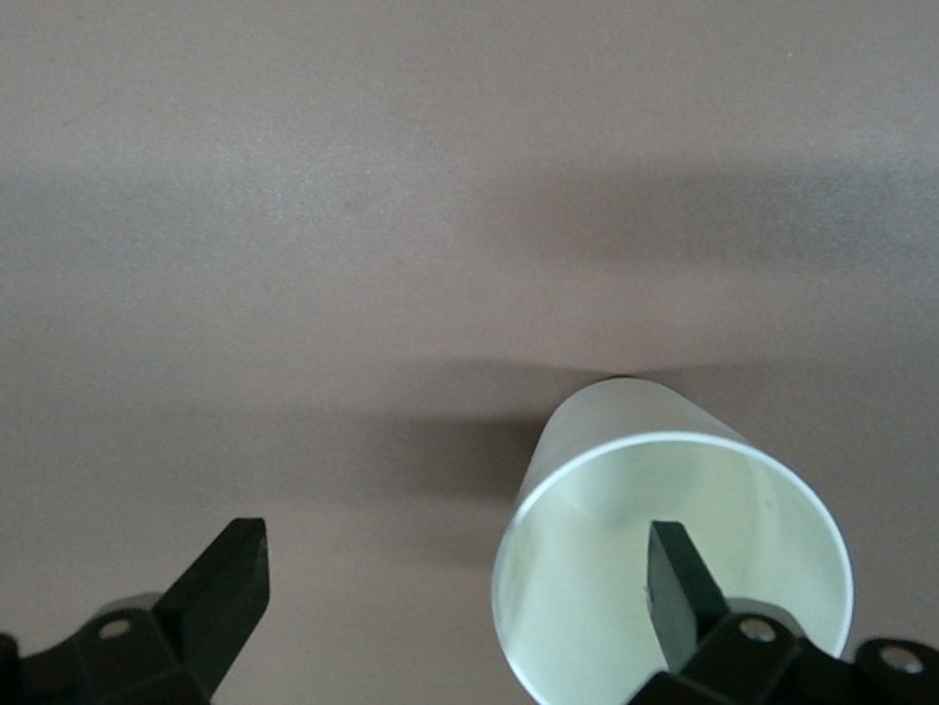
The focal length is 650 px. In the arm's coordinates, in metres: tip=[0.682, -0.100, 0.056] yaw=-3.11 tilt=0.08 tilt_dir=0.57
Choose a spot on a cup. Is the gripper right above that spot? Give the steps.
Cup: pixel (580, 567)
Where the gripper would land: (480, 467)
Gap right in the picture ≈ 0.032 m
Gap up in the picture ≈ -0.020 m
Picture right, in the arm's axes = (cos(yaw), sin(yaw)) = (cos(-3.11), sin(-3.11)) = (-1.000, -0.032)
Picture up, in the arm's axes = (-sin(yaw), cos(yaw)) = (0.032, -1.000)
Move = gap right × picture right + gap up × picture up = 0.032 × (-1.000, -0.032) + (-0.020) × (0.032, -1.000) = (-0.033, 0.019) m
Target = tip + move = (0.682, -0.100) + (-0.033, 0.019) = (0.649, -0.081) m
Distance to move = √((-0.033)² + 0.019²) = 0.038 m
Lined up (within 0.02 m)? 0.038 ≥ 0.02, so no
